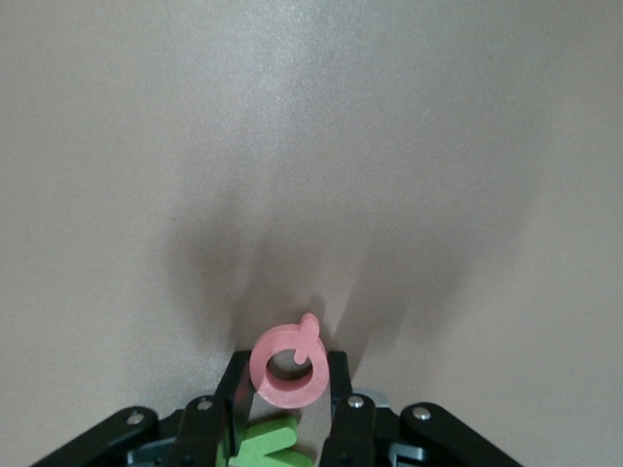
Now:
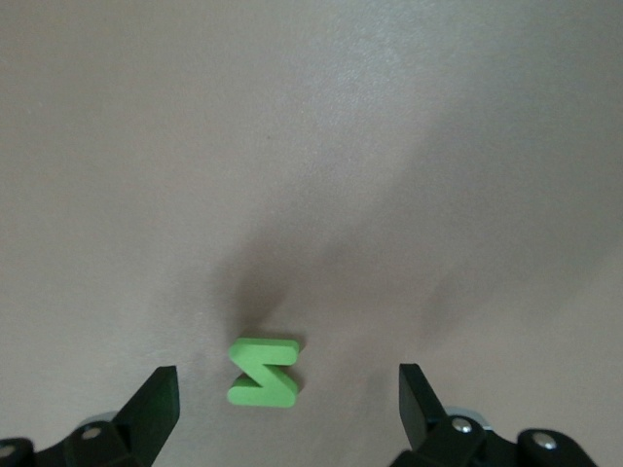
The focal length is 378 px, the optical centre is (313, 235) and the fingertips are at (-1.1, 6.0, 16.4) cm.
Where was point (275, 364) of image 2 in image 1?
[276, 451]
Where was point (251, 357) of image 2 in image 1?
[249, 453]
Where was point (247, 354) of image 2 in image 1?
[244, 452]
